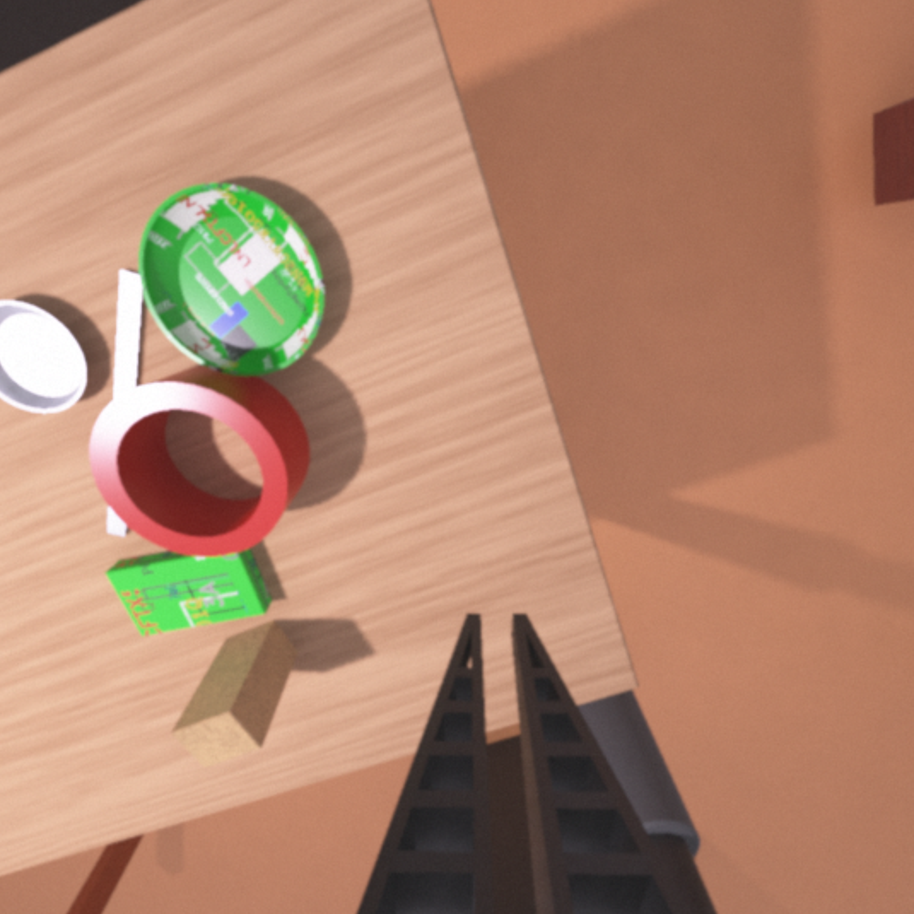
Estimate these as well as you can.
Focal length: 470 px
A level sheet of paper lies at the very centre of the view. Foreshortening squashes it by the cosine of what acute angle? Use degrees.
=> 21
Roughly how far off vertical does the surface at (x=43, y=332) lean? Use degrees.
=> 90
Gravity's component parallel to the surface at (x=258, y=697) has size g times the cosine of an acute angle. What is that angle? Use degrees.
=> 0
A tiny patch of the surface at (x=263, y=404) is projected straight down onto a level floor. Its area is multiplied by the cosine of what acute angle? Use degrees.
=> 90
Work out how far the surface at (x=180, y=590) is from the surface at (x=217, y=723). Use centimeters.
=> 9.2
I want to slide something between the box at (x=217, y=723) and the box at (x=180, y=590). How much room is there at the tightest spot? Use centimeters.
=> 1.7
